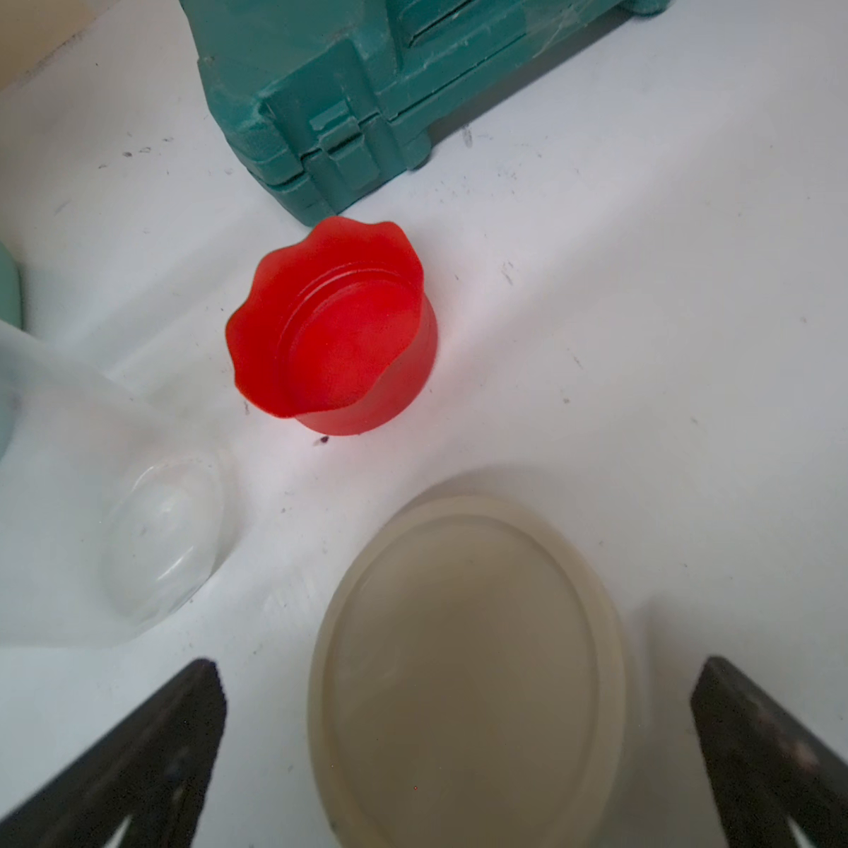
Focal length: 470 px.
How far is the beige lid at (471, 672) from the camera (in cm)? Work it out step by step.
Real size ≈ 8.2 cm
Edge pixels: (311, 672), (626, 672)
Size in the image = 626 − 311 = 315 px
Distance from the camera = focal length × real size ÷ size in the image = 470 × 8.2 ÷ 315 = 12.2 cm
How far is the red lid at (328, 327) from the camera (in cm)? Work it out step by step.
Real size ≈ 7.3 cm
Edge pixels: (306, 238), (356, 433)
Size in the image = √((356 − 306)² + (433 − 238)²) = 201 px
Distance from the camera = focal length × real size ÷ size in the image = 470 × 7.3 ÷ 201 = 17.1 cm
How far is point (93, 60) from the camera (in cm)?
38.7
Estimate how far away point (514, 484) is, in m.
0.151
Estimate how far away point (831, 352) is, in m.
0.139
